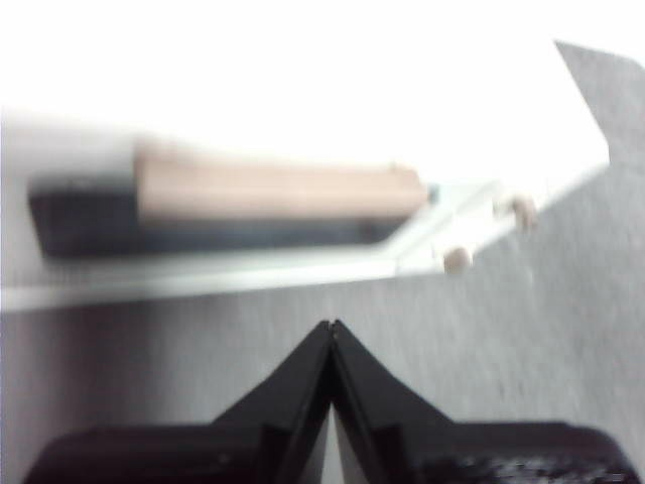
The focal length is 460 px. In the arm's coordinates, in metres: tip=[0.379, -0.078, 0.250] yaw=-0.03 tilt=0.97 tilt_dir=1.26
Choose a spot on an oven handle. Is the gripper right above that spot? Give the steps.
Oven handle: pixel (276, 192)
Where the gripper would land: (203, 460)
Offset right in the picture ~ -0.009 m (as if seen from straight overhead; perspective puts the point's pixel right of the landing spot)
Offset up in the picture ~ 0.085 m
Picture right, in the arm's axes = (cos(yaw), sin(yaw)) = (cos(-0.03), sin(-0.03)) = (1.000, -0.030)
Picture up, in the arm's axes = (-sin(yaw), cos(yaw)) = (0.030, 1.000)
Move = offset right * picture right + offset up * picture up = -0.009 * (1.000, -0.030) + 0.085 * (0.030, 1.000) = (-0.006, 0.085) m
Goal = tip + move = (0.379, -0.078) + (-0.006, 0.085) = (0.373, 0.007) m
Length of the move = sqrt((-0.006)**2 + 0.085**2) = 0.085 m
Lined up (within 0.02 m)? 0.085 >= 0.02, so no
